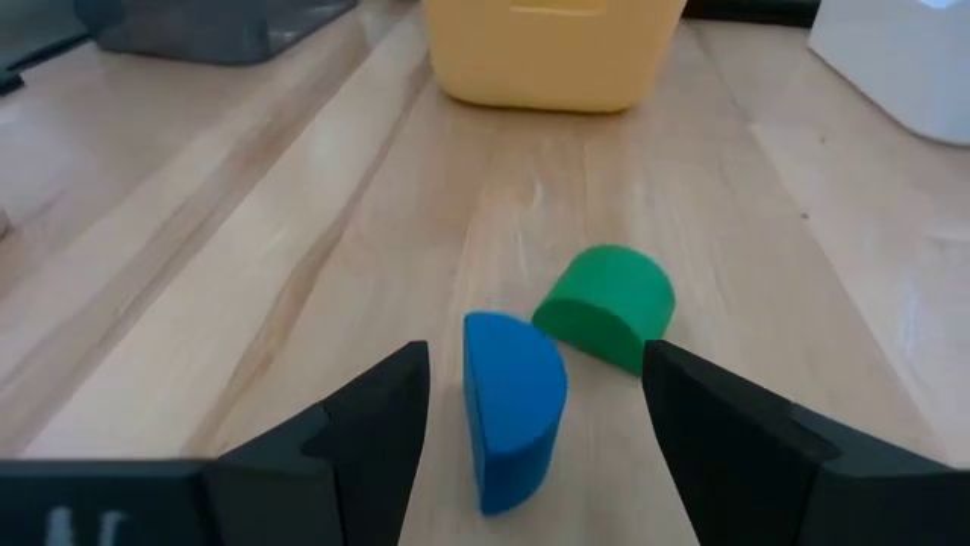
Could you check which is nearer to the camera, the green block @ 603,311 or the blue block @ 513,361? the blue block
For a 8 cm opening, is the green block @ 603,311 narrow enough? yes
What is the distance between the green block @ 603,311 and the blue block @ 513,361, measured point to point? 4.0 cm
